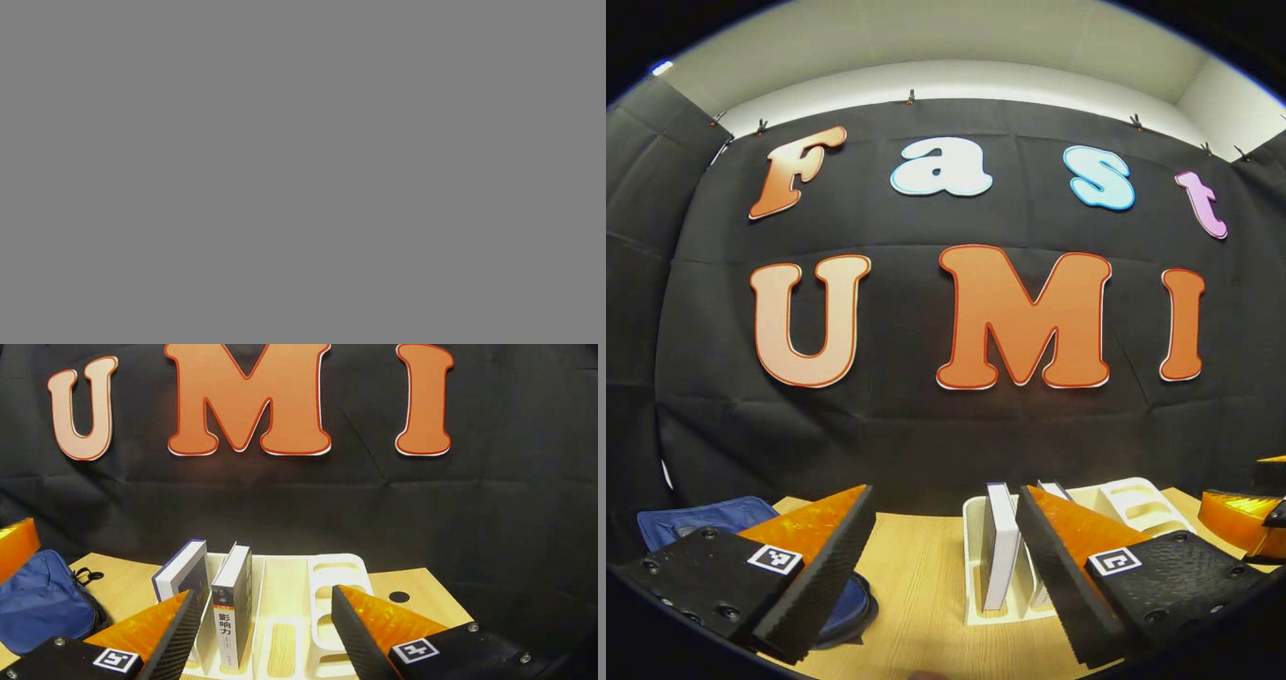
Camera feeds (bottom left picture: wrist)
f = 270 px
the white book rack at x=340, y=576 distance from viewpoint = 46.1 centimetres.
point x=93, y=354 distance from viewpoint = 40.9 centimetres.
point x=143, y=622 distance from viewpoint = 10.3 centimetres.
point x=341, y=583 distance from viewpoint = 44.2 centimetres.
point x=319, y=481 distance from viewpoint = 58.4 centimetres.
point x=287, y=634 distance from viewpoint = 50.3 centimetres.
